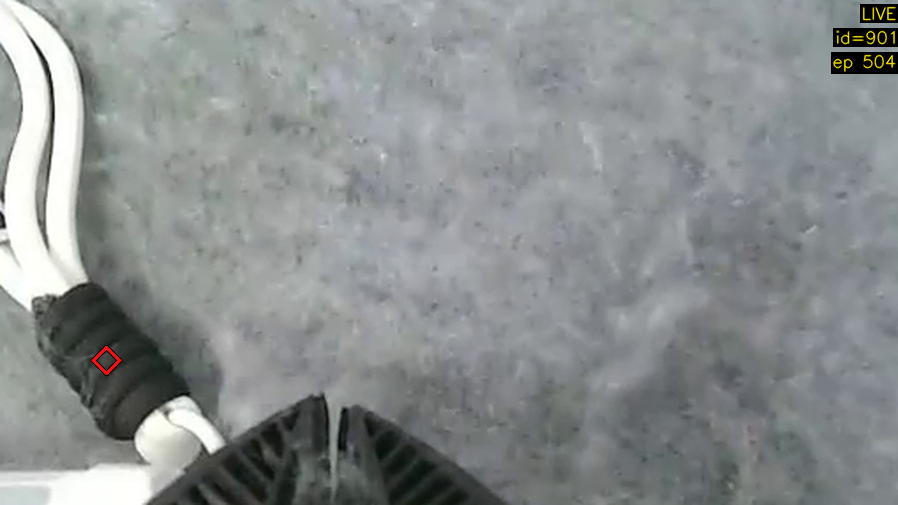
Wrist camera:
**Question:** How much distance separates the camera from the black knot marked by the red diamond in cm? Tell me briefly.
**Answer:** It's roughly 15.0 cm from the lens.

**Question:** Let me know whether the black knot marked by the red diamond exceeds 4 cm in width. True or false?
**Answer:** false

